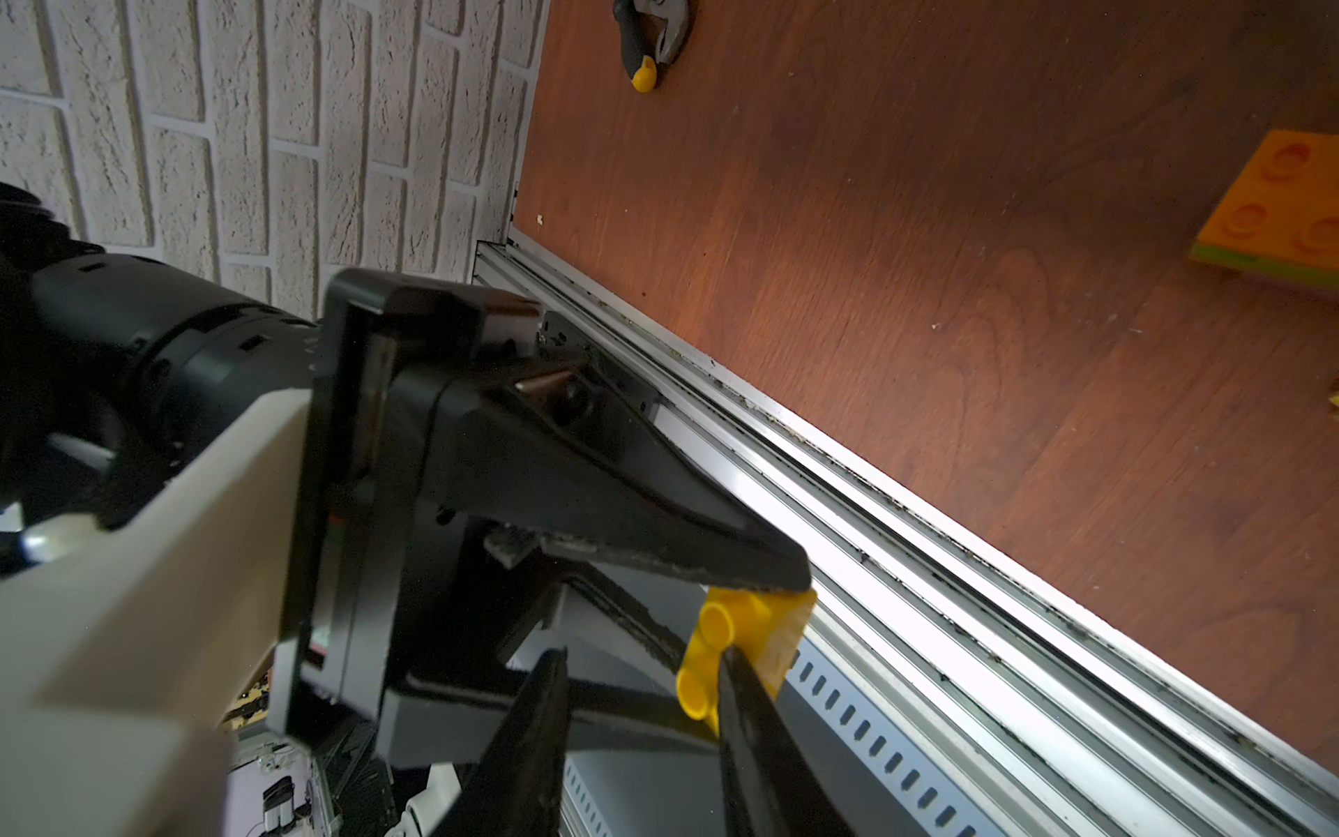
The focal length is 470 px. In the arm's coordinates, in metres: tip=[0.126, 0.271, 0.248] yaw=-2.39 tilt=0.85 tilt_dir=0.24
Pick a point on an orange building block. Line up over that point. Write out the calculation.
Orange building block: pixel (750, 620)
Spot straight below the gripper: (952, 479)
Error right in the picture ≈ 0.012 m, after correcting for the viewing angle (in raw pixels, the point is left of the landing spot)
Error up in the picture ≈ 0.010 m, after correcting for the viewing angle (in raw pixels, the point is below the landing spot)
Picture right, in the arm's axes = (cos(yaw), sin(yaw)) = (cos(-2.39), sin(-2.39)) = (-0.731, -0.683)
Picture up, in the arm's axes = (-sin(yaw), cos(yaw)) = (0.683, -0.731)
Move = error right · picture right + error up · picture up = 0.012 · (-0.731, -0.683) + 0.010 · (0.683, -0.731) = (-0.002, -0.016) m
Goal = tip + move = (0.126, 0.271) + (-0.002, -0.016) = (0.124, 0.255) m
Distance to move = √((-0.002)² + (-0.016)²) = 0.016 m
Already lined up (within 0.02 m)? 0.016 < 0.02, so yes
